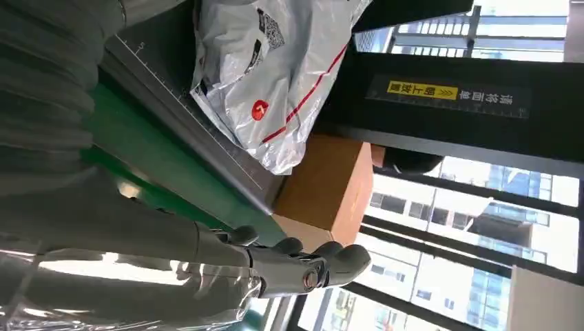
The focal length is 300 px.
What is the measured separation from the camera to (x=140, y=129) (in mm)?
246

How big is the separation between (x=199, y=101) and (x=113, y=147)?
7.8 centimetres

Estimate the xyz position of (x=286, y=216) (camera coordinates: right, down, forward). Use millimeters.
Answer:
(-11, 80, 495)

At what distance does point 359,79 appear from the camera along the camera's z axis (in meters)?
0.49

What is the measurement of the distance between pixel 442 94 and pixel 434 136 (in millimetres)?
70

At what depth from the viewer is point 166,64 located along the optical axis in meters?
0.22

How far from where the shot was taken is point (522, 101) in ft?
1.29

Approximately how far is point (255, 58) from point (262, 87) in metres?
0.04

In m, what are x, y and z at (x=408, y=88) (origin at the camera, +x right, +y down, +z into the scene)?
(0.178, -0.121, 0.454)

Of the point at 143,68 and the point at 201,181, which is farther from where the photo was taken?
the point at 201,181

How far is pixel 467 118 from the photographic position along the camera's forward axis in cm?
40.9

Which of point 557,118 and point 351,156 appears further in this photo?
point 351,156

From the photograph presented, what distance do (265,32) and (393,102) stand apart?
262mm

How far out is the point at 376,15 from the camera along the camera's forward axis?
633mm

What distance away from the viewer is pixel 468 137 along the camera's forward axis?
0.40 meters

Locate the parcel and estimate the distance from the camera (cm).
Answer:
(268, 76), 29.4 cm

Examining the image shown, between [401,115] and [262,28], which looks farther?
[401,115]

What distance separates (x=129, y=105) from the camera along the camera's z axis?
0.738 feet
